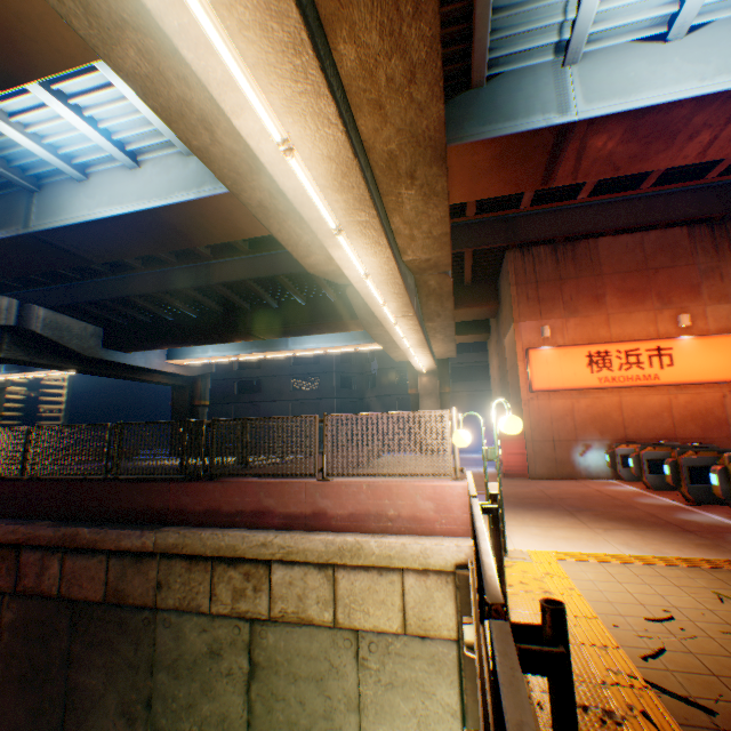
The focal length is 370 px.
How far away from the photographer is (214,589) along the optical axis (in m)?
6.79

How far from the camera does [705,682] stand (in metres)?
2.64

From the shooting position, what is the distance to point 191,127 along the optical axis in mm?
5977

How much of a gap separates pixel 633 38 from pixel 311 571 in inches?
460

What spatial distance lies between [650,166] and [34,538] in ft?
52.2

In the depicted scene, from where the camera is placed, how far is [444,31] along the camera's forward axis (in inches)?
268

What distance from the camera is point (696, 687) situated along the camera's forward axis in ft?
8.53

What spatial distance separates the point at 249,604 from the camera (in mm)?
6582

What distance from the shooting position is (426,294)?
15.4 m

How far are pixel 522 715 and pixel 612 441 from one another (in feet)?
47.4

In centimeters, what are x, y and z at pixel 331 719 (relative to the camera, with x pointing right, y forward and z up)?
(-55, 599, -580)

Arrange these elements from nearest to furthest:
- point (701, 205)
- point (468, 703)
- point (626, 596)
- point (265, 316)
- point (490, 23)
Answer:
point (626, 596) → point (468, 703) → point (490, 23) → point (701, 205) → point (265, 316)

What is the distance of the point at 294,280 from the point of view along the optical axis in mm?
18375

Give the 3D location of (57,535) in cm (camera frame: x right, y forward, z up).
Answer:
(-645, 766, -355)

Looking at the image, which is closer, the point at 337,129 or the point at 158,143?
the point at 337,129

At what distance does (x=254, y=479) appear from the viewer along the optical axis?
7.50 meters

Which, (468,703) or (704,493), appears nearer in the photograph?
(468,703)

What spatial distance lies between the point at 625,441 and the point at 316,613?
11.3 m

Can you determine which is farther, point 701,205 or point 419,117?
point 701,205

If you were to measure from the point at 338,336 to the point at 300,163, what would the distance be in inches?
772

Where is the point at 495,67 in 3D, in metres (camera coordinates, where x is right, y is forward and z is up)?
(2.71, 7.64, 6.22)

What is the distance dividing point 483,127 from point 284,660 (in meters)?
10.8

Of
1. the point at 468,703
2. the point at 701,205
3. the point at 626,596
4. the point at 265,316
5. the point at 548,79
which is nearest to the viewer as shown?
the point at 626,596
